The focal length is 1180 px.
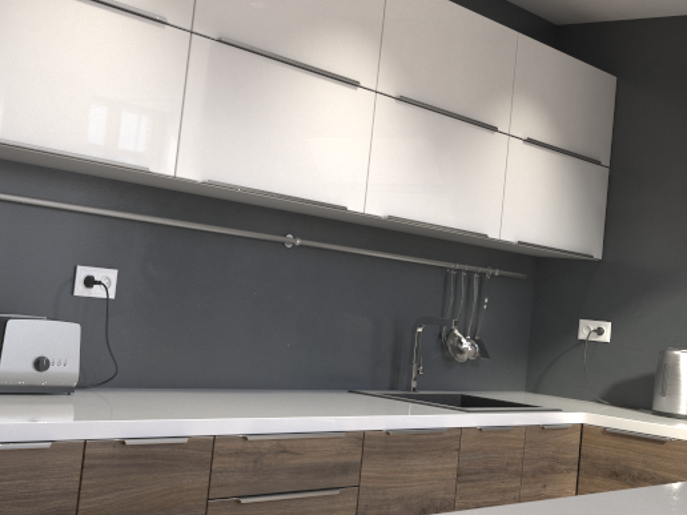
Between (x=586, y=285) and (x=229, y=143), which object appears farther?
(x=586, y=285)

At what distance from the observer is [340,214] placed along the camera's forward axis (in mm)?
3913

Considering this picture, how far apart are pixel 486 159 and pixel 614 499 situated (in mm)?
2206

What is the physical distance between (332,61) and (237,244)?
664mm

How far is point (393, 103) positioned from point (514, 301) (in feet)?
5.10

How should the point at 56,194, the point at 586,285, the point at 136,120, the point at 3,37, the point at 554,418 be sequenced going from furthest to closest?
the point at 586,285
the point at 554,418
the point at 56,194
the point at 136,120
the point at 3,37

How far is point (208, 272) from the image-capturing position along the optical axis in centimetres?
371

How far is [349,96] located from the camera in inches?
145

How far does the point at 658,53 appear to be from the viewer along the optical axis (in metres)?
4.98

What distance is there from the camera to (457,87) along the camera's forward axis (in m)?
4.15

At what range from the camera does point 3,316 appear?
3076mm

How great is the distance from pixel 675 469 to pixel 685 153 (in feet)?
4.54

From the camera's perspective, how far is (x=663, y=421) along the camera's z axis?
4384 millimetres

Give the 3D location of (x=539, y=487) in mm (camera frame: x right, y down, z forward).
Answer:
(686, 802, 4181)

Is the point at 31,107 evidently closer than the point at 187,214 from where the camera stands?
Yes

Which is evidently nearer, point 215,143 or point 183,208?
point 215,143

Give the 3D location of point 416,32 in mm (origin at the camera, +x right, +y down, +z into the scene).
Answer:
(245, -758, 3947)

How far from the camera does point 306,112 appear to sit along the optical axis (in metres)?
3.55

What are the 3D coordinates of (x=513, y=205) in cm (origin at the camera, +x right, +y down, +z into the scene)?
(64, -20, 448)

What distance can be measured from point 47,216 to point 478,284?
2.19 m

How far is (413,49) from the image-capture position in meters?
3.94

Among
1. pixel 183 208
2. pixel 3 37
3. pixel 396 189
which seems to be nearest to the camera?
pixel 3 37

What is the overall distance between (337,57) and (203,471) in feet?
4.58
